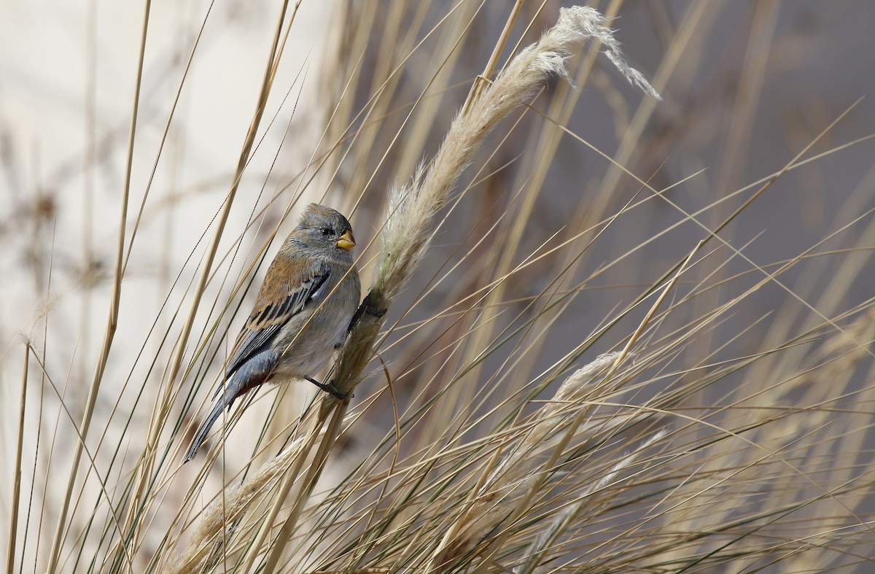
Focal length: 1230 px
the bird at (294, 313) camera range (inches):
20.6
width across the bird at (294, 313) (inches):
1.6
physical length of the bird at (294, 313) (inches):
4.8
